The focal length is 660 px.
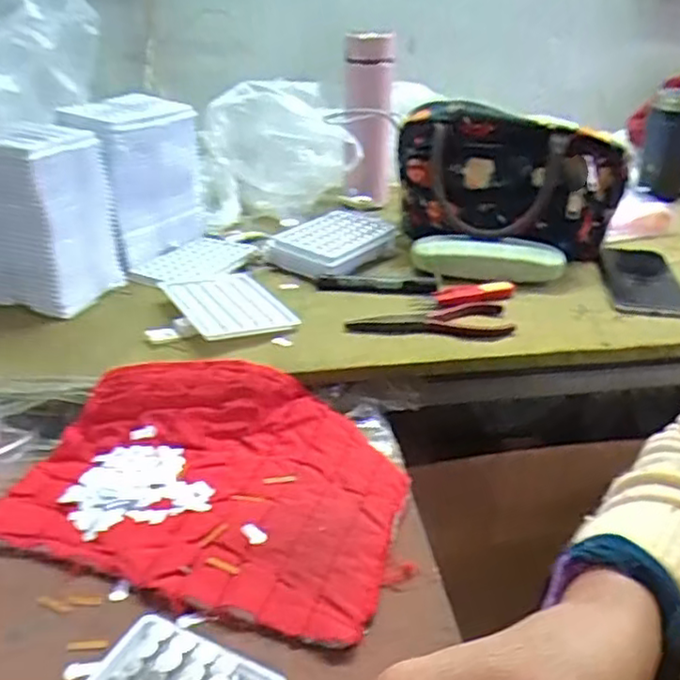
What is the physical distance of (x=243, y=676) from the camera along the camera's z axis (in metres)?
0.354

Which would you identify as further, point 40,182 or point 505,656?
point 40,182

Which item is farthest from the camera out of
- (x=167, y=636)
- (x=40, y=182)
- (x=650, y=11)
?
(x=650, y=11)

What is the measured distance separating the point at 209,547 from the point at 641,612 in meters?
0.275

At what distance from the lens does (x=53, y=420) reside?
53.7 cm

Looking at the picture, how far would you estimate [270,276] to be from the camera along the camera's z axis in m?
0.737

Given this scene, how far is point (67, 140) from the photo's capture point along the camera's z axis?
66.9cm

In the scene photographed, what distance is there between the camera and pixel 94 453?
20.27 inches

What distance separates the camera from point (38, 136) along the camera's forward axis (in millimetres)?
653

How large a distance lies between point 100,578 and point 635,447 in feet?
2.371

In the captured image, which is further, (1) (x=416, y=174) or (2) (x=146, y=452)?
(1) (x=416, y=174)

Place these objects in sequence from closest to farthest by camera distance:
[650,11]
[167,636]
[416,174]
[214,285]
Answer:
[167,636]
[214,285]
[416,174]
[650,11]

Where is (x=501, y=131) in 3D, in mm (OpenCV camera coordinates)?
(187, -242, 771)

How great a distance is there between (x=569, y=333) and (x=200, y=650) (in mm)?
433

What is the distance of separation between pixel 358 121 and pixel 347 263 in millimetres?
238

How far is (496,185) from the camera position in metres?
0.766

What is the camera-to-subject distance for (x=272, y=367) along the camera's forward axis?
1.849ft

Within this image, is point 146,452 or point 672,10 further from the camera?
point 672,10

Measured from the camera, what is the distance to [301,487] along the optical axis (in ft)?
1.602

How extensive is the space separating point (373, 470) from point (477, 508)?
412 millimetres

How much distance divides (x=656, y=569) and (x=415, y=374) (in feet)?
1.114

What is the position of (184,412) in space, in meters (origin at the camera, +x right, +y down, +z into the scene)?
(-0.126, 0.059, 0.536)

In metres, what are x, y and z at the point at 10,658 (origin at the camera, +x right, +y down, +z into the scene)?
(-0.185, 0.179, 0.373)
